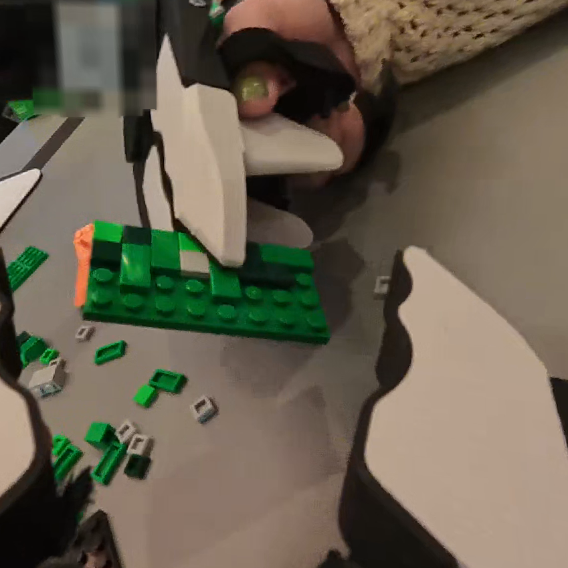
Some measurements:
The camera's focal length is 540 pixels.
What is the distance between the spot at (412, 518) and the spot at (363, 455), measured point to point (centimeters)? ~1.0 centimeters
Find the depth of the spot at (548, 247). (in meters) ~0.191 meters
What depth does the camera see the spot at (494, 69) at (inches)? ~10.7 inches
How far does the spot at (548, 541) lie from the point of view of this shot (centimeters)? ~6.9 centimeters
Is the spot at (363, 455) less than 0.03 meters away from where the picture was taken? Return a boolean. False
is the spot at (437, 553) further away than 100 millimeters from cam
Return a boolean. False
